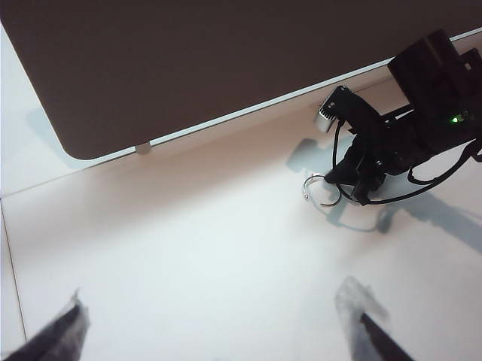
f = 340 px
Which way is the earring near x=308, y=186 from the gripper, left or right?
Right, no doubt.
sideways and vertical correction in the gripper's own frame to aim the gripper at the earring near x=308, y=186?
You'd move 9.5 cm right and 16.8 cm down.
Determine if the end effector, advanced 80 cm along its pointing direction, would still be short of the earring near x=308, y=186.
no
